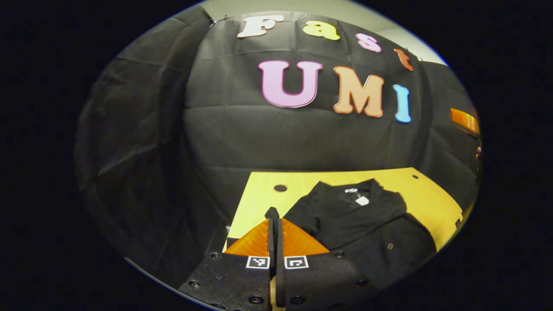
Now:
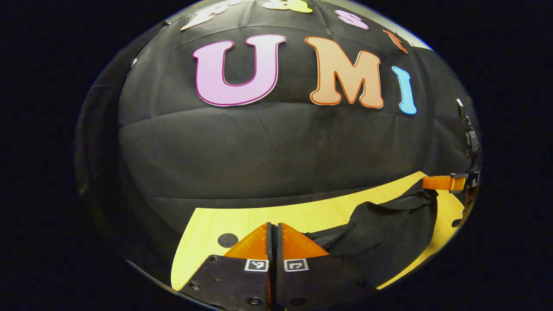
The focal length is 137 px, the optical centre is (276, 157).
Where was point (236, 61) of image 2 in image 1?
[290, 78]
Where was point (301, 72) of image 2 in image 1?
[329, 91]
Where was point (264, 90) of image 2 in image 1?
[307, 100]
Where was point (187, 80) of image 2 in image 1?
[252, 84]
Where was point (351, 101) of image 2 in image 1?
[358, 111]
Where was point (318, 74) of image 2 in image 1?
[339, 92]
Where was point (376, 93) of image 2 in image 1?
[378, 106]
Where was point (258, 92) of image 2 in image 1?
[303, 101]
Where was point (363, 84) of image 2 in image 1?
[368, 100]
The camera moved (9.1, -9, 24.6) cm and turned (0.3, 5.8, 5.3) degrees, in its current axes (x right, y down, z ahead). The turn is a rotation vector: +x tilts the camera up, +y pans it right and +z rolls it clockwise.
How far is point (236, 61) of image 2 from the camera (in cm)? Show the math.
In image 1: (290, 78)
Lens distortion: too large to triangulate
Estimated depth ≈ 29.8 cm
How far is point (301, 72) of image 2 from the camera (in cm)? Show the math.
In image 1: (329, 91)
Lens distortion: too large to triangulate
Estimated depth ≈ 32.1 cm
